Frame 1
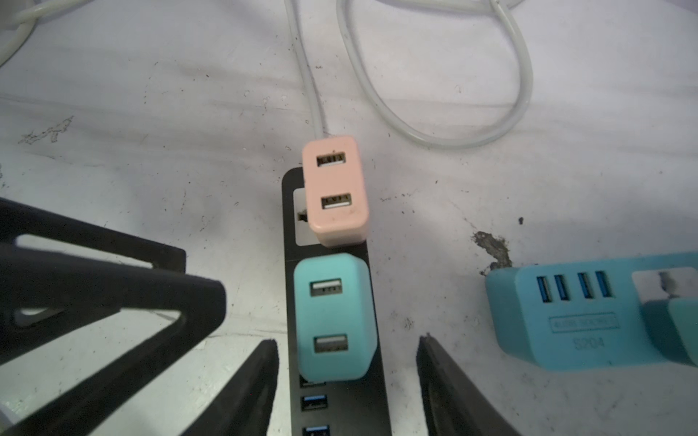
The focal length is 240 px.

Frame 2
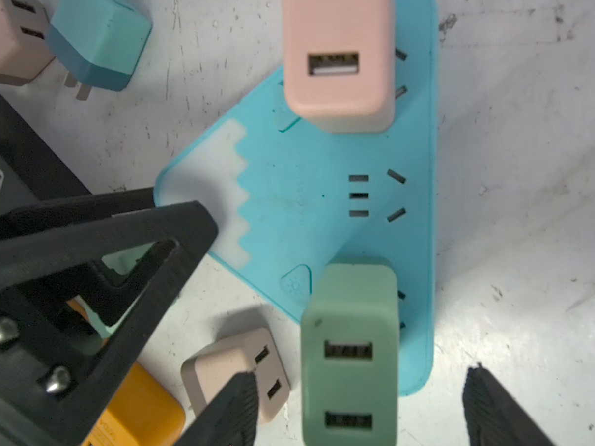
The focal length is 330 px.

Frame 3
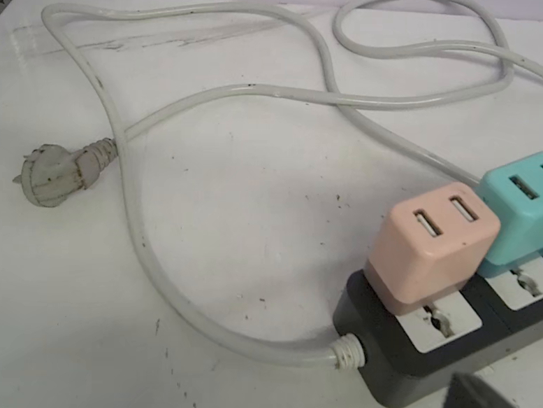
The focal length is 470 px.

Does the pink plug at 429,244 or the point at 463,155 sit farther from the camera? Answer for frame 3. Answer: the point at 463,155
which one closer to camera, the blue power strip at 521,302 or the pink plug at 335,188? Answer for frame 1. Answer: the pink plug
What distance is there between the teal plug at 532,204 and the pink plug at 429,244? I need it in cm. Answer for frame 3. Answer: 5.1 cm
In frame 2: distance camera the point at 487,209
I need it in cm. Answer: 13.3 cm
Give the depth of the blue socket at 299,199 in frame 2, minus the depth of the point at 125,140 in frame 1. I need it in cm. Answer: -7.3 cm
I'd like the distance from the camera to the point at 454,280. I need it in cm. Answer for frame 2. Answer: 14.5 cm
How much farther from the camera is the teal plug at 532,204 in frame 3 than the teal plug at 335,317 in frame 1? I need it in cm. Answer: 12.0 cm
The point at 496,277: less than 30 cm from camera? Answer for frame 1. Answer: yep
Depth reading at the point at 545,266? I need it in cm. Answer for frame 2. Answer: 12.5 cm
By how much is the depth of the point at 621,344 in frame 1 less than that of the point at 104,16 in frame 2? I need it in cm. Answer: 6.9 cm
